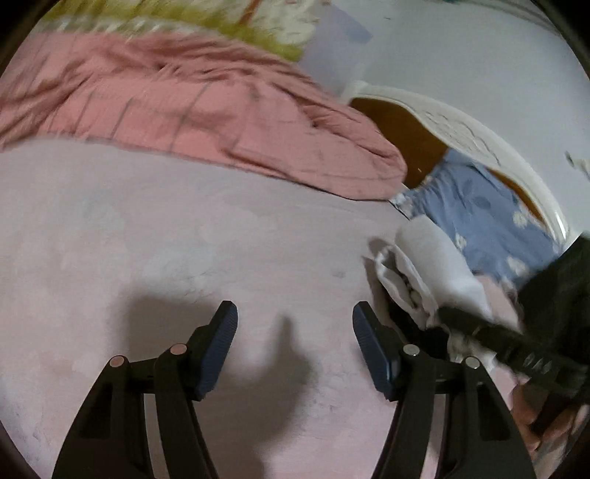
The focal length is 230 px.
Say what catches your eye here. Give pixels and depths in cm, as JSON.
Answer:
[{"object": "garment", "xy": [435, 273], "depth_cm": 21.3}]

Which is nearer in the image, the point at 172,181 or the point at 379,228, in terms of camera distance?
the point at 172,181

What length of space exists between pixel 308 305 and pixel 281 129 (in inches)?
14.50

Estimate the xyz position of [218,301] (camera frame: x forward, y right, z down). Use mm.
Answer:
(179, -62, 46)

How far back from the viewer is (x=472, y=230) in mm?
572

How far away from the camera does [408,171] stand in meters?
0.87

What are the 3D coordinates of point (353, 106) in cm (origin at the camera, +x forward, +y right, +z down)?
(108.4, 34.0, -79.6)

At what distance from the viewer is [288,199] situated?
38.4 cm

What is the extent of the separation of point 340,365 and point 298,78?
72.2 centimetres

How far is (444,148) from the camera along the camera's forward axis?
73.5cm

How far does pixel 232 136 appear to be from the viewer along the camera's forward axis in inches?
14.83

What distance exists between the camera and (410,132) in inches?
33.37

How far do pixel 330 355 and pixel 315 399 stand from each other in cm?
4.7

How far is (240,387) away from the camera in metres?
0.13

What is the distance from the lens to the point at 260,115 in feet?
1.29

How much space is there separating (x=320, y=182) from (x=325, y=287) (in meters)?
0.30

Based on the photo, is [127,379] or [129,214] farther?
[129,214]

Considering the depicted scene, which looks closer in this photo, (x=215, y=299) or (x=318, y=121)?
(x=215, y=299)
